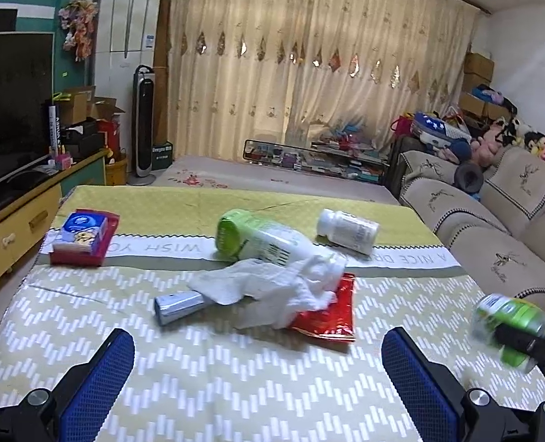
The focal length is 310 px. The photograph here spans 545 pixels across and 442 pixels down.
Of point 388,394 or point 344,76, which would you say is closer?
point 388,394

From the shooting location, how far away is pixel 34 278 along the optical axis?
0.26 metres

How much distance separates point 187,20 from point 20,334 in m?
3.02

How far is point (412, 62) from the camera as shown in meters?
2.47

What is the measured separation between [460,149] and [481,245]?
120.0 centimetres

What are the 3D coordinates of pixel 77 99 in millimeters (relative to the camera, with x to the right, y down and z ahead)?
(-1296, -867, 1640)

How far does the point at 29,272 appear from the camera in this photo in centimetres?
27.3

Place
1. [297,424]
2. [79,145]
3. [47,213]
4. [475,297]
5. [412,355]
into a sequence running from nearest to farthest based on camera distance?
[412,355], [297,424], [475,297], [47,213], [79,145]

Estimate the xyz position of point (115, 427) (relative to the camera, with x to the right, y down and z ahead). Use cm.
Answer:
(-11.1, 14.5, 15.8)

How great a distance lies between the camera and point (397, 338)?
0.302 ft

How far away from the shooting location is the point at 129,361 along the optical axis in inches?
3.65

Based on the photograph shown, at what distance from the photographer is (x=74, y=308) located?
24.7 cm

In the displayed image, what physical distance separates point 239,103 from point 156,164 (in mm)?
979

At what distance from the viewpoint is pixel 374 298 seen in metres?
0.34

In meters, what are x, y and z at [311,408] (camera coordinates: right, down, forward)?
(0.033, 0.145, 0.204)

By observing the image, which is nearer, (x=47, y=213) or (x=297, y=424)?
(x=297, y=424)

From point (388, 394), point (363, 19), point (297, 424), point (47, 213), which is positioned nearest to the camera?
point (297, 424)

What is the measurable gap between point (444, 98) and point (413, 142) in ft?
2.89

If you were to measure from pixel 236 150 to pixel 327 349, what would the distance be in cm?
283.9

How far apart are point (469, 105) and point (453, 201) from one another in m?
1.29

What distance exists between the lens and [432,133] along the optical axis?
216.7 centimetres

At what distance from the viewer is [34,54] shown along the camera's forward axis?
1.23m

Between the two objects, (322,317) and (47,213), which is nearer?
(322,317)
